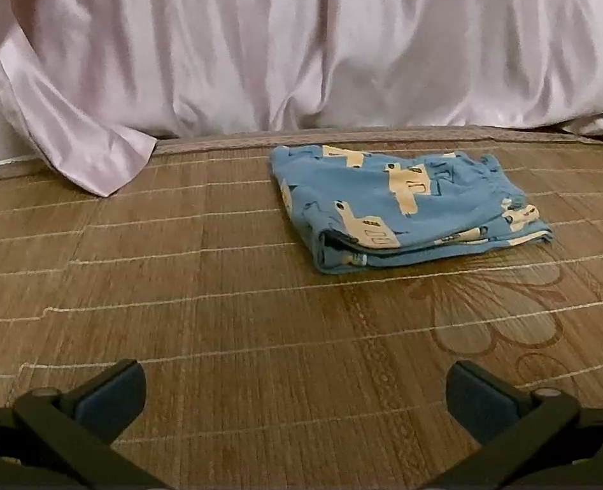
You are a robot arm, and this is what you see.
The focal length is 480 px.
Q: In this picture, how far from the camera is point (544, 311)?
1. 3.3 centimeters
2. 6.9 centimeters
3. 30.3 centimeters
4. 14.5 centimeters
A: 3.
Q: How far away from the viewer does point (293, 51) sit?
1. 214.4 centimeters
2. 112.6 centimeters
3. 59.2 centimeters
A: 3.
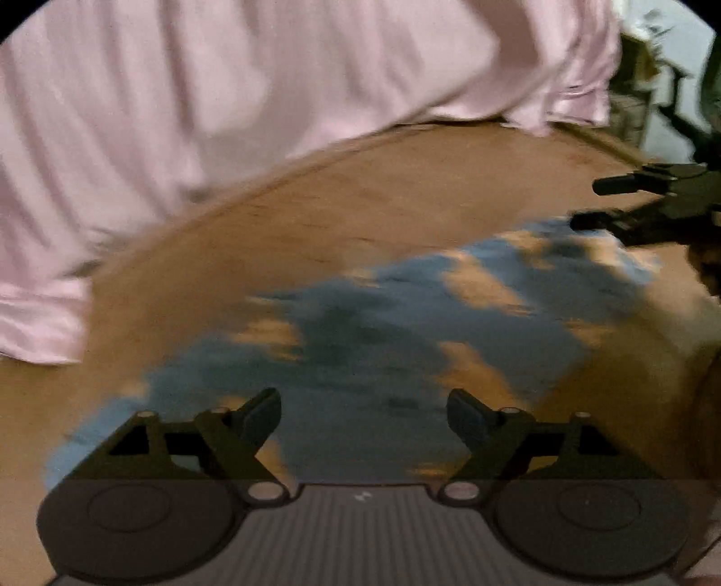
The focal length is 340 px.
Q: In this picture, how far from the camera is point (425, 303)?
1. 25.3 centimeters
2. 49.1 centimeters
A: 1.
Q: How far away from the viewer does point (339, 459) sit?
1. 29.8 centimeters
2. 16.4 centimeters
3. 9.0 centimeters
A: 2.
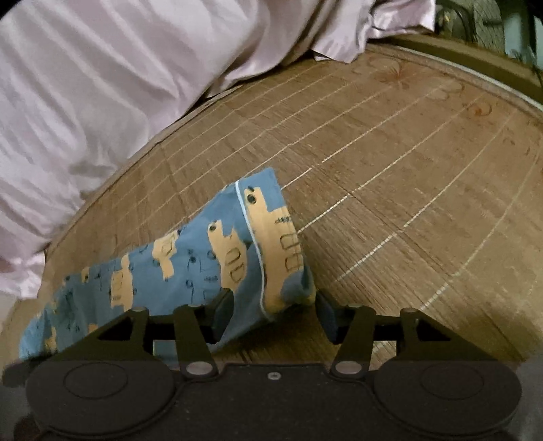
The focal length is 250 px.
Q: In this picture, how far from the camera is point (384, 223)?
1. 10.5 centimeters
2. 38.5 centimeters
3. 20.1 centimeters
4. 73.8 centimeters
A: 3.
Q: How far away from the viewer does point (467, 288) sit?
1. 27.8 centimeters
2. 4.1 centimeters
3. 7.7 centimeters
4. 14.6 centimeters
A: 4.
